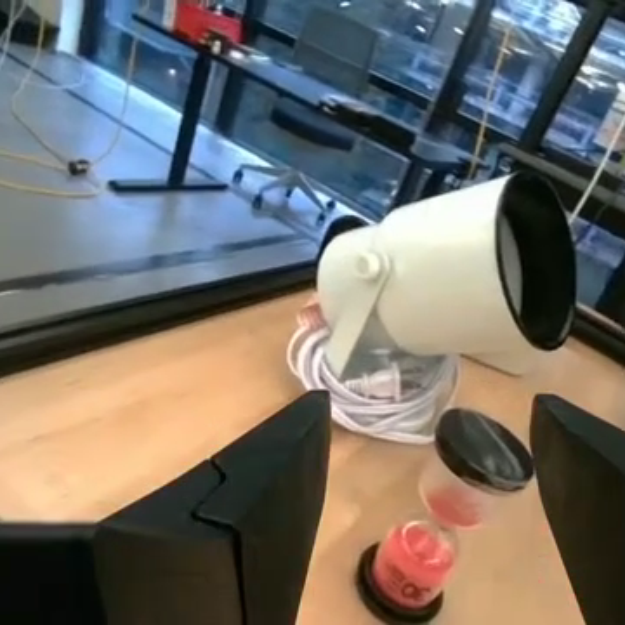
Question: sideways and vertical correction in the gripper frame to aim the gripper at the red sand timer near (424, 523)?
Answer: You'd move 1.3 cm right and 13.3 cm down.

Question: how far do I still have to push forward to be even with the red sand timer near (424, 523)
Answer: Roughly 12.7 cm ahead of the tips.

